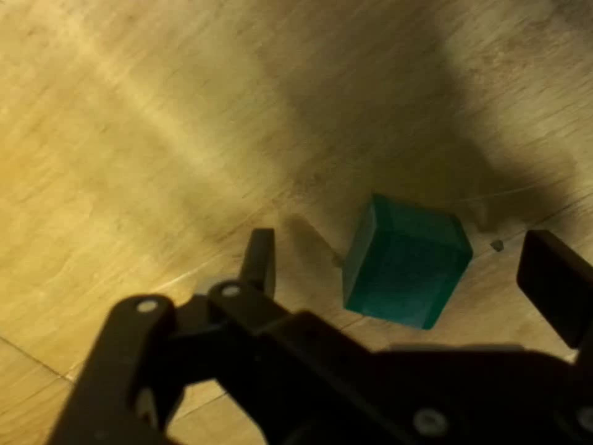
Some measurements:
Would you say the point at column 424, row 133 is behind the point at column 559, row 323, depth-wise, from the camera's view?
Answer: yes
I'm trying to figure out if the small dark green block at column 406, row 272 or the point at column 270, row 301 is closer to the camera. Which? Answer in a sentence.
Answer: I'd say the point at column 270, row 301.
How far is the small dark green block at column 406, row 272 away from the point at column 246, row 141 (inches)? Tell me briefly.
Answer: Just about 3.1 inches.
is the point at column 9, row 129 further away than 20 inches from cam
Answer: no
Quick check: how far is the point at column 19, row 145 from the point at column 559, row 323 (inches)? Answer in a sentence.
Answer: They're about 8.1 inches apart.
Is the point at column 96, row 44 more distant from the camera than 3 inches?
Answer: yes
